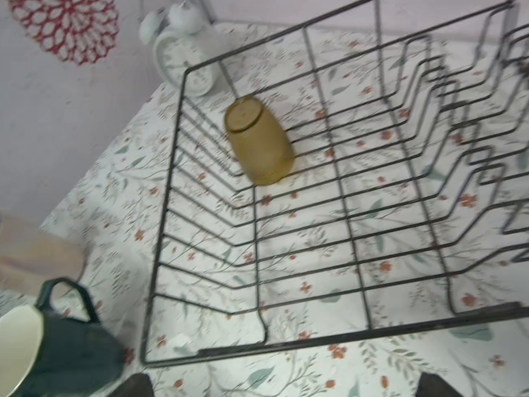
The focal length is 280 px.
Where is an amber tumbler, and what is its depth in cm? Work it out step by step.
Position in the image: (257, 135)
Opposite edges: (234, 153), (281, 127)
Size in pixels = sqrt((281 - 234)^2 + (153 - 127)^2) = 54 px
Physical size ≈ 6.2 cm
Depth = focal length * physical size / size in pixels = 280 * 6.2 / 54 = 32.1 cm
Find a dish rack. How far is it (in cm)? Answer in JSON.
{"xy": [480, 196], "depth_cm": 29.3}
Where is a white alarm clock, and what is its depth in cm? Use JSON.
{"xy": [185, 42], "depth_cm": 44.6}
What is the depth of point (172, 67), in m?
0.485
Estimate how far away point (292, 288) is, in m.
0.316
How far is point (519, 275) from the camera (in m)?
0.254
